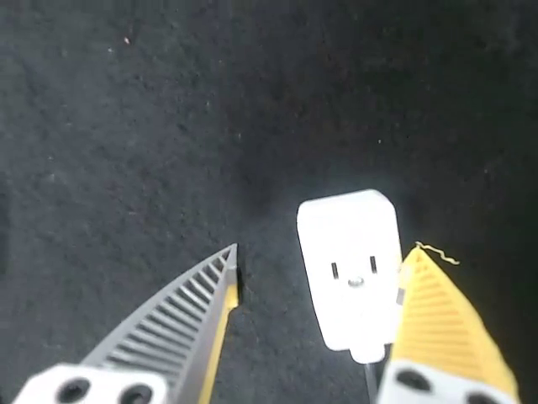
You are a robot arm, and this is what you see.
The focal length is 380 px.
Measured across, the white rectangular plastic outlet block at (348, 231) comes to 3 cm.
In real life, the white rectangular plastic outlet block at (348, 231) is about 5 cm long.
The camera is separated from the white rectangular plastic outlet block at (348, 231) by 11 cm.
